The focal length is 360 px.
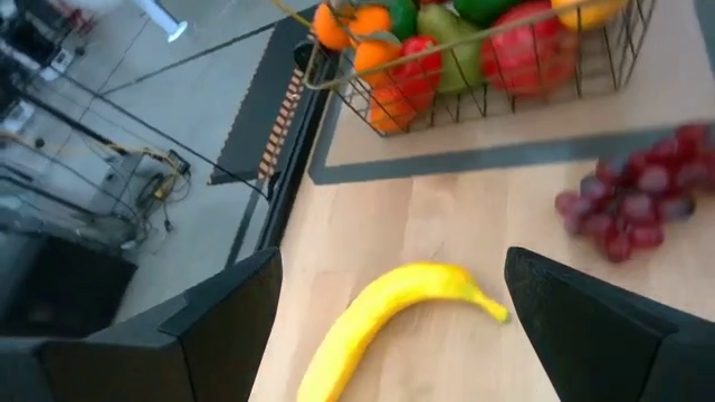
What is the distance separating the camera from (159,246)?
7.039 feet

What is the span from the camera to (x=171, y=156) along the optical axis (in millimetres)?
2480

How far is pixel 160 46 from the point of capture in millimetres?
4030

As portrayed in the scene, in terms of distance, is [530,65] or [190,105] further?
[190,105]

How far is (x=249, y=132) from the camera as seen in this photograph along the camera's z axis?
224.3 centimetres

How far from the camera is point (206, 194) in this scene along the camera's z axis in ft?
7.10

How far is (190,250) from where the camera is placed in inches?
77.79

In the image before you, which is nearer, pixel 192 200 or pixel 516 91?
pixel 516 91

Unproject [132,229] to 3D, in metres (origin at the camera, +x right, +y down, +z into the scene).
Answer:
(-1.499, 0.164, 2.362)

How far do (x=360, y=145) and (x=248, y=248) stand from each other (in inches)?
56.79

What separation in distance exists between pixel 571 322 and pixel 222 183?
222.3 centimetres

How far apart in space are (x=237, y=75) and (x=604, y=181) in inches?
113.55

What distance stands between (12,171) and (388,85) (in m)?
3.09

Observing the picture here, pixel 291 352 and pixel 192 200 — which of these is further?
pixel 192 200

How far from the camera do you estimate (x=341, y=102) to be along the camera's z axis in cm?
50.2

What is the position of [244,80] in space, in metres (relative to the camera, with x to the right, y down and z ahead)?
(-0.843, -0.899, 2.618)

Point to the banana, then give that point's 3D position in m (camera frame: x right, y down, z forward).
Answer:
[374,305], at (0.012, 0.083, 0.298)

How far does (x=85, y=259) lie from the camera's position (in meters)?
1.92
